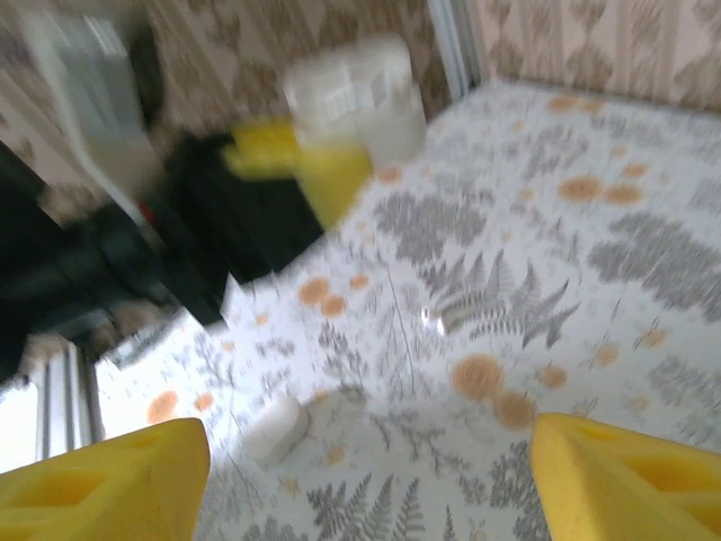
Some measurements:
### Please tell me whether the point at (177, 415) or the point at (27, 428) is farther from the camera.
the point at (27, 428)

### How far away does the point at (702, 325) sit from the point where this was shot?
319 mm

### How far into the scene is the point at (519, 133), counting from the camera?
564 mm

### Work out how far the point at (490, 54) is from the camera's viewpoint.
689 mm

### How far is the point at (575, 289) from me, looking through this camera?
379 mm

